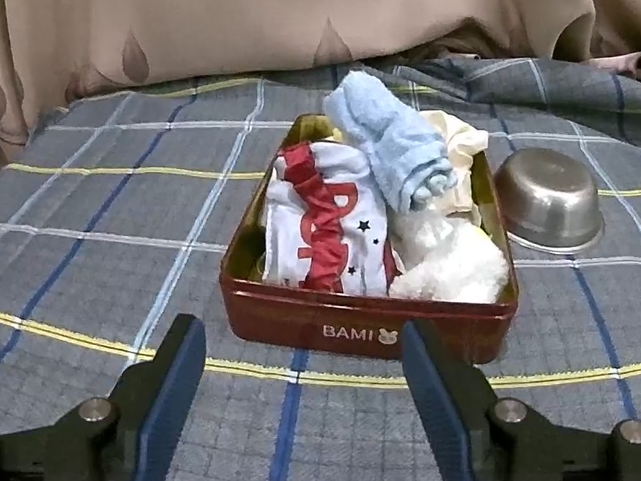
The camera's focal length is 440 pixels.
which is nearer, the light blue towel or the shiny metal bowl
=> light blue towel
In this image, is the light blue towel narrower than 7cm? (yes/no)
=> yes
